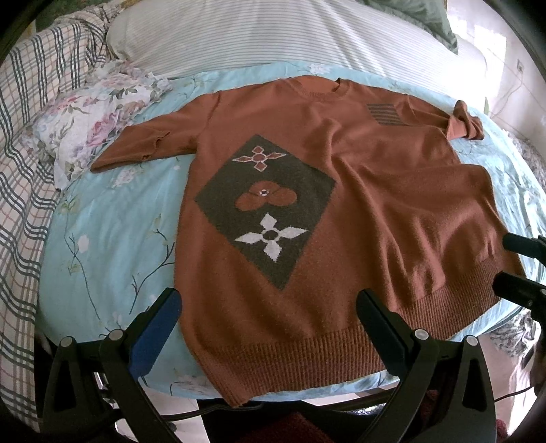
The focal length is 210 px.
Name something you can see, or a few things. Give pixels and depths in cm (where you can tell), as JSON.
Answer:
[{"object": "light blue floral sheet", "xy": [113, 245], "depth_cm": 23.3}, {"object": "plaid blanket", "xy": [27, 163]}, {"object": "striped white pillow", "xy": [273, 37]}, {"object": "rust-orange sweater", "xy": [358, 190], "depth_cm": 23.7}, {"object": "floral pillow", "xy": [89, 115]}]

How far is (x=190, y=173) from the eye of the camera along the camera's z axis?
0.285 meters

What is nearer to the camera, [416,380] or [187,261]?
[416,380]

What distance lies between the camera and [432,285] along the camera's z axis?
167 mm

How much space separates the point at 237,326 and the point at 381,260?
15.3 centimetres

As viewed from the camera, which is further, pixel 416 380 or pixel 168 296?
pixel 168 296

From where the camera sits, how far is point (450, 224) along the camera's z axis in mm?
202

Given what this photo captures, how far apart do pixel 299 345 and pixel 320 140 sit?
274 mm

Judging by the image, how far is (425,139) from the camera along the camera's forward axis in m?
0.296

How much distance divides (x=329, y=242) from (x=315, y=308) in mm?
69

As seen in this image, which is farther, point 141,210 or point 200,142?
point 200,142

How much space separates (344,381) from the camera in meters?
0.146

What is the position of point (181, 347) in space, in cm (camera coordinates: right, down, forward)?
(-8.6, 11.6, 16.9)

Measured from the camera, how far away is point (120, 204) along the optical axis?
0.902 ft

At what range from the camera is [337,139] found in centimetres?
29.7

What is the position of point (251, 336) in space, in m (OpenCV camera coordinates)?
(-0.015, 0.094, 0.165)

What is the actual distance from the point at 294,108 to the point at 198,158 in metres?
0.203

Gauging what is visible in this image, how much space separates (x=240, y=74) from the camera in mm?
484
